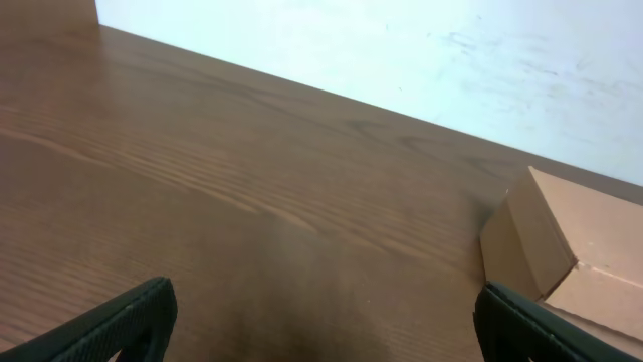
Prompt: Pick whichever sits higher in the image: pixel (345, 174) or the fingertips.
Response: pixel (345, 174)

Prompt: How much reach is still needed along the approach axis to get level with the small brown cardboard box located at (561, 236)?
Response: 12.4 cm

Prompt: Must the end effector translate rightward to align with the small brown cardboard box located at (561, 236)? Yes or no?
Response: yes

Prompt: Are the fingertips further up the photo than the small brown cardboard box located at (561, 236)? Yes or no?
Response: no

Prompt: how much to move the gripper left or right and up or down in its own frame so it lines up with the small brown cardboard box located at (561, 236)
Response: right by 17.4 cm, then down by 6.8 cm

